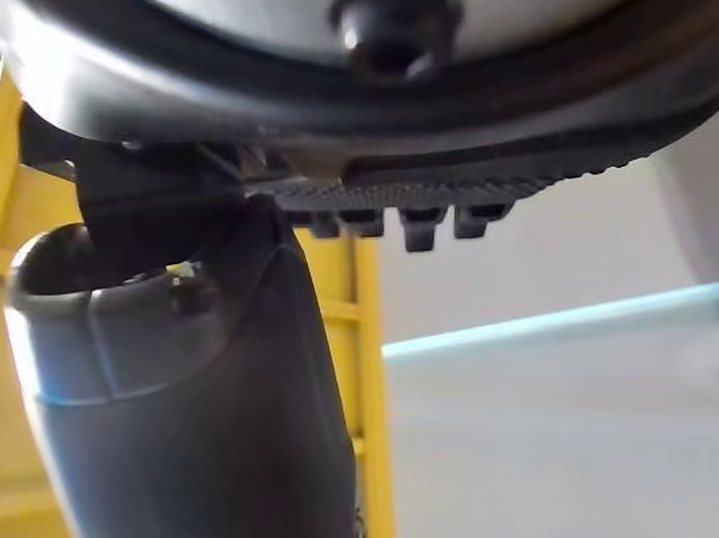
**How far off is the spot at pixel [290, 144] from whoever took this picture?
A: 6.0 cm
B: 1.9 cm
C: 1.0 cm
D: 3.4 cm**
A

**So how far is the spot at pixel [103, 114] from the spot at pixel [219, 222]?
A: 1.2 cm
B: 2.3 cm
C: 8.8 cm
D: 4.5 cm**
B

**Give an estimate of the distance between the spot at pixel [94, 456] and the spot at pixel [201, 163].
A: 10.5 cm
B: 4.9 cm**
B

**Would you say the spot at pixel [584, 161] lies more than 3 cm from where the camera is?
A: Yes
B: No**
A

**From where this photo was taken, how far away is the spot at pixel [94, 456]?
A: 6.2 cm
B: 9.3 cm**
A

**Please verify whether the lens is less than 2.8 cm from the spot at pixel [219, 222].
A: Yes
B: No**
B

**What depth would a depth sensor at the camera report for the spot at pixel [646, 145]?
A: 5.0 cm
B: 7.0 cm**
B

